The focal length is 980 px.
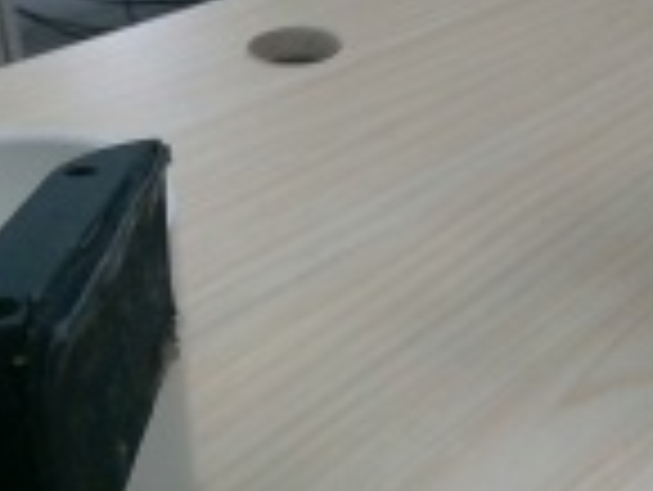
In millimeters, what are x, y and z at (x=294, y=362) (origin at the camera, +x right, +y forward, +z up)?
(-9, 313, -36)

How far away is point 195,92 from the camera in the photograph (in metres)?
0.467

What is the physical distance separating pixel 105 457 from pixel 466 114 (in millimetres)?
379

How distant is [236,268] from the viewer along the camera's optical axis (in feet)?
1.159

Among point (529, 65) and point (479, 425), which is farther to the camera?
point (529, 65)

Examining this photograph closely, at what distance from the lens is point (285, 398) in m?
0.300

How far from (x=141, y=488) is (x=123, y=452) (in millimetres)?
149

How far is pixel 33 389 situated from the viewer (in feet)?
0.219

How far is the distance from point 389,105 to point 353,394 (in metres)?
0.185

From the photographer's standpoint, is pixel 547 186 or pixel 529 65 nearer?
pixel 547 186

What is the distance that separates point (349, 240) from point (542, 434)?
11.1 centimetres

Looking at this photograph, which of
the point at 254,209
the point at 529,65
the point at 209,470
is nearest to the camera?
the point at 209,470

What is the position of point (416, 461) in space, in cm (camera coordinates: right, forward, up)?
(2.5, 27.9, -5.9)

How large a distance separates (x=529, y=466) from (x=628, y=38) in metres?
0.302

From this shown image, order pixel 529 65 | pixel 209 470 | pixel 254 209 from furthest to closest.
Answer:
pixel 529 65 > pixel 254 209 > pixel 209 470

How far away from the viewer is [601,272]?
345 mm

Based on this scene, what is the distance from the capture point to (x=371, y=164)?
408 millimetres

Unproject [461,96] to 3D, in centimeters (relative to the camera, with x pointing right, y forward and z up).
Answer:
(6.4, 45.6, 7.1)

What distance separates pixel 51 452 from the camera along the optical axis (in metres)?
0.068

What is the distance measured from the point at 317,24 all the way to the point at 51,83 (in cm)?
14.6

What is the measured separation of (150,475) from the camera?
0.229 metres

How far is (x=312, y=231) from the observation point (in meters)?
0.371

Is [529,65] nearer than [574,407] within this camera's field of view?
No
